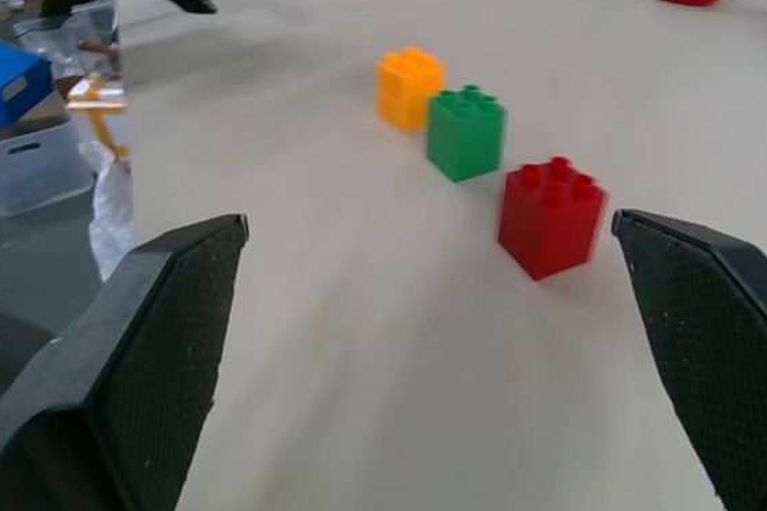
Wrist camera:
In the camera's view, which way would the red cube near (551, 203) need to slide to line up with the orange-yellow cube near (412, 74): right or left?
left
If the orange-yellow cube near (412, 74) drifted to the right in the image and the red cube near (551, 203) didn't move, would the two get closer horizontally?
yes
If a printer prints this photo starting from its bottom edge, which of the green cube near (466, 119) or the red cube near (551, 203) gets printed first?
the red cube
